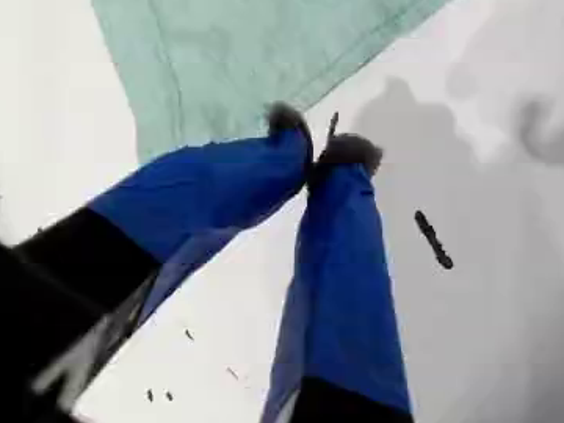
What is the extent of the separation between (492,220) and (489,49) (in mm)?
37

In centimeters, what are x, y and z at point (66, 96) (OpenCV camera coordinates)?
(-7.2, -3.9, 26.2)

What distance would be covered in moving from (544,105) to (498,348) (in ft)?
0.18

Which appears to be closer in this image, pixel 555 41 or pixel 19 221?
pixel 555 41

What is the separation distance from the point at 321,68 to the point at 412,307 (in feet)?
0.21

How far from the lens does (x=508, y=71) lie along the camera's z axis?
0.536ft

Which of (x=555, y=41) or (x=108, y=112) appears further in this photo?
(x=108, y=112)

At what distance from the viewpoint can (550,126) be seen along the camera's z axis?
160mm

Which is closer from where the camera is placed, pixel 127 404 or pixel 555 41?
pixel 555 41

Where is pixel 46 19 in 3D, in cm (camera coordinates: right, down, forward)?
(-8.0, -6.6, 26.8)

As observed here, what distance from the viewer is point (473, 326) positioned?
17.4cm

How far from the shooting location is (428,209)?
0.18 meters

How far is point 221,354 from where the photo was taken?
0.718 feet

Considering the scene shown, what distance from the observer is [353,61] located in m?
0.18

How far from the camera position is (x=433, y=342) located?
0.592 feet

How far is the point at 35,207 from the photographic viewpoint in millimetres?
277

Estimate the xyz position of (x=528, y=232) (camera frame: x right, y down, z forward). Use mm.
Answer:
(54, 5, 165)

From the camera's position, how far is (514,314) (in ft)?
0.55

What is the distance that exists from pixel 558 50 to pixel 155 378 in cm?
14.8

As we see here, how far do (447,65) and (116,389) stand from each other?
146 millimetres

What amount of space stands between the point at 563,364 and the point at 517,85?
0.06m
